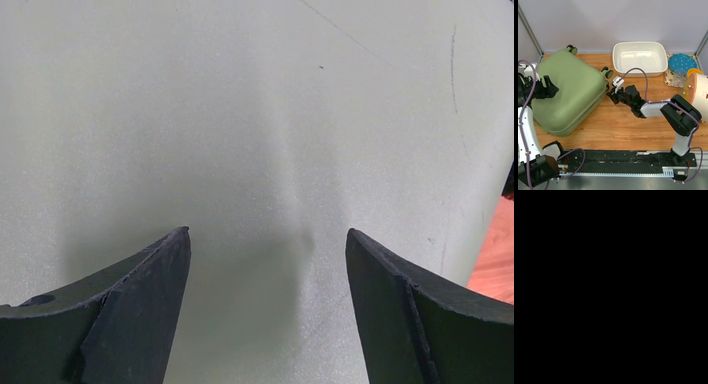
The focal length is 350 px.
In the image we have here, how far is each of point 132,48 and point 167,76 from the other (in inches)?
0.80

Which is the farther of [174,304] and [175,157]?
[175,157]

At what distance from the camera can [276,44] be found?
179 mm

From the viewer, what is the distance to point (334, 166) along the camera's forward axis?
0.581 feet

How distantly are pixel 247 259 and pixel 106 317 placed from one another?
0.304 ft

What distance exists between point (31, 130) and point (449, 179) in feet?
0.693

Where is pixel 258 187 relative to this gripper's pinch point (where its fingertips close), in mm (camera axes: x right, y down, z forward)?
(-3, -21, 18)

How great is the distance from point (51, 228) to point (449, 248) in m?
0.199

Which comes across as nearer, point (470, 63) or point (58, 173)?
point (58, 173)

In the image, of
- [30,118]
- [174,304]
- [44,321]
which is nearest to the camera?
[44,321]

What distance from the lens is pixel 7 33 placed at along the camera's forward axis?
0.502 feet

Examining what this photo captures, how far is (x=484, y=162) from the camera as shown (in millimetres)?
201

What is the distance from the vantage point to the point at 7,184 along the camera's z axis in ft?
0.478

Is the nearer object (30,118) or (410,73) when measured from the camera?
(30,118)

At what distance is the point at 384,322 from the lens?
100 mm

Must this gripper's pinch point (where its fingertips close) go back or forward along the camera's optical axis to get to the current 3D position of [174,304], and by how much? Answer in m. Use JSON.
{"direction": "back", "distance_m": 0.024}

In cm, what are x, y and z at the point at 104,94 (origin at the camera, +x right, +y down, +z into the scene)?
(-6.9, -4.4, 15.9)

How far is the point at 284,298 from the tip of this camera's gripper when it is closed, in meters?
0.036

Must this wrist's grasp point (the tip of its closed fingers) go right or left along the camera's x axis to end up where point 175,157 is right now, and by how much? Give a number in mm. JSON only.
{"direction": "left", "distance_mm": 42}

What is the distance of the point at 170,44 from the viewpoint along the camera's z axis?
0.168 metres

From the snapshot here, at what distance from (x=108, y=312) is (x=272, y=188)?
0.106 metres

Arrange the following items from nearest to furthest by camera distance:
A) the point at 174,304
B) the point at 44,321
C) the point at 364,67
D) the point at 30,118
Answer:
1. the point at 44,321
2. the point at 174,304
3. the point at 30,118
4. the point at 364,67

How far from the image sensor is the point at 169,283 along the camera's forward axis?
0.390ft

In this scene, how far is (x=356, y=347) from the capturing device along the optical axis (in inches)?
6.63

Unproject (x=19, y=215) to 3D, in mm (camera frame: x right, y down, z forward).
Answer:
(-98, 10, 145)

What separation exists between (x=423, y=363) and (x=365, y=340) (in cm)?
4.4

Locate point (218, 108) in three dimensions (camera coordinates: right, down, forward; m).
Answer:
(-0.019, -0.040, 0.169)
